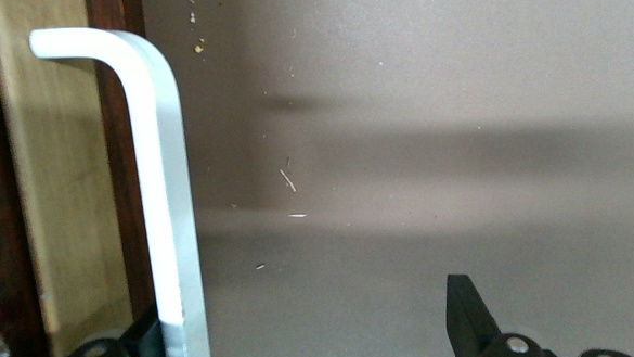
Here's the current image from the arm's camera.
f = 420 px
Wrist camera up/down from the gripper axis toward the handle at (164, 188): Up
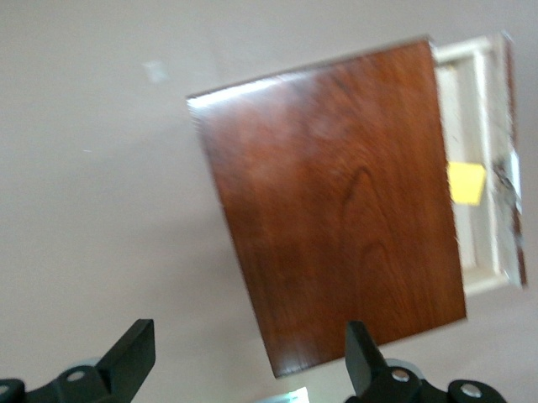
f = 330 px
Wrist camera up/down from the gripper axis toward the box at (336, 201): Up
